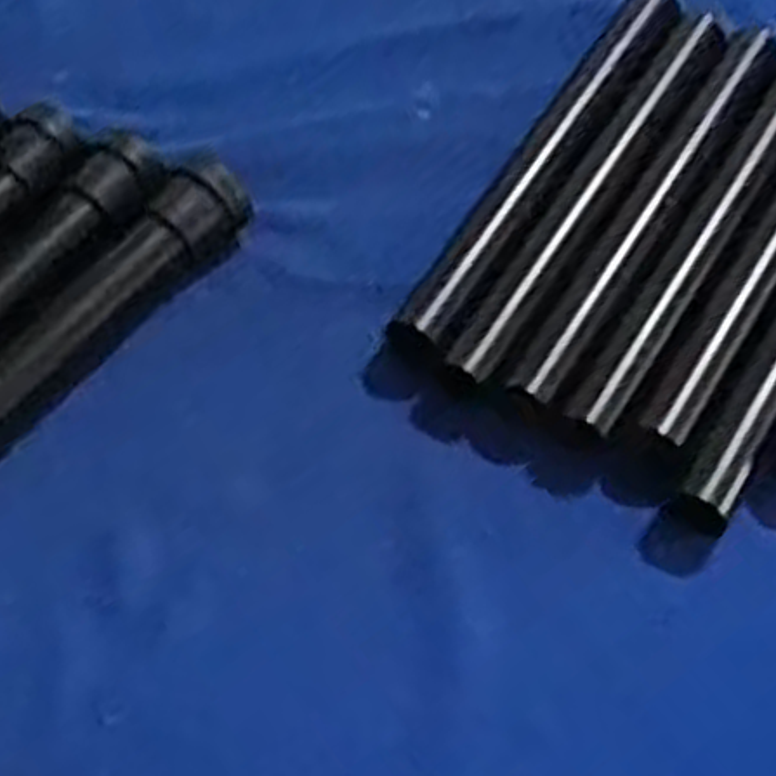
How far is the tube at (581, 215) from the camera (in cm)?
53.6
